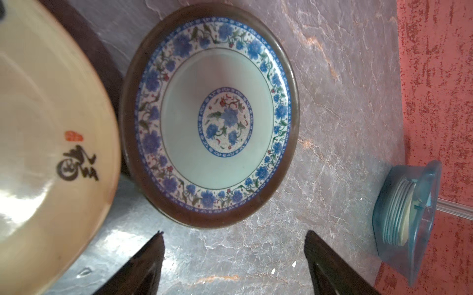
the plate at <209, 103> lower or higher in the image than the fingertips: Higher.
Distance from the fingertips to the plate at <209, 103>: 0.092 metres.
